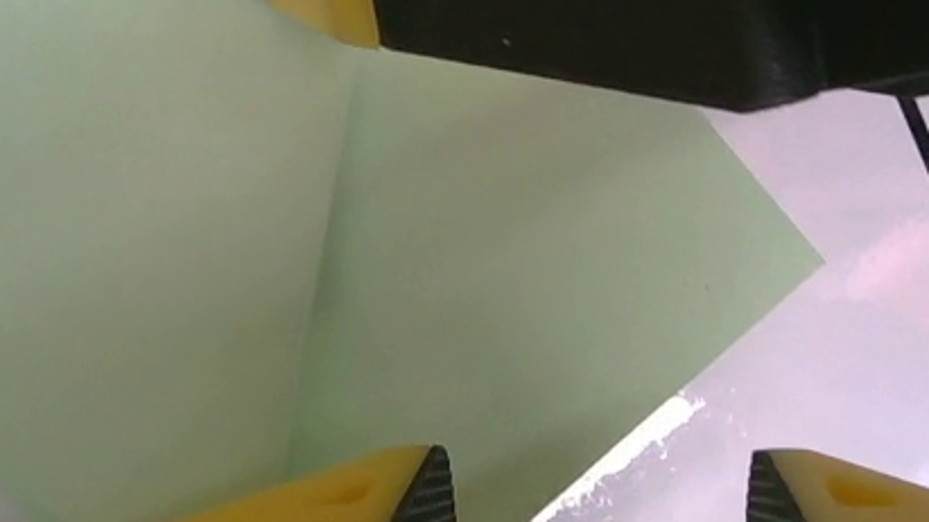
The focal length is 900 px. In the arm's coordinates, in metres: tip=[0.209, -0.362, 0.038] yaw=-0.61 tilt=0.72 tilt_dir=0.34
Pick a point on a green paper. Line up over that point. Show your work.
Green paper: at (550, 249)
Where the gripper would land: (500, 438)
Error right in the image: about 0.008 m
Error up in the image: about 0.025 m
Image right, in the arm's axes = (cos(yaw), sin(yaw)) = (cos(-0.61), sin(-0.61)) = (0.820, -0.573)
Image up, in the arm's axes = (-sin(yaw), cos(yaw)) = (0.573, 0.820)
Move = error right * image right + error up * image up = 0.008 * (0.820, -0.573) + 0.025 * (0.573, 0.820) = (0.021, 0.016) m
Goal = tip + move = (0.209, -0.362) + (0.021, 0.016) = (0.230, -0.346) m
Distance to move = sqrt(0.021^2 + 0.016^2) = 0.026 m
Already lined up (within 0.02 m)? 0.026 >= 0.02, so no
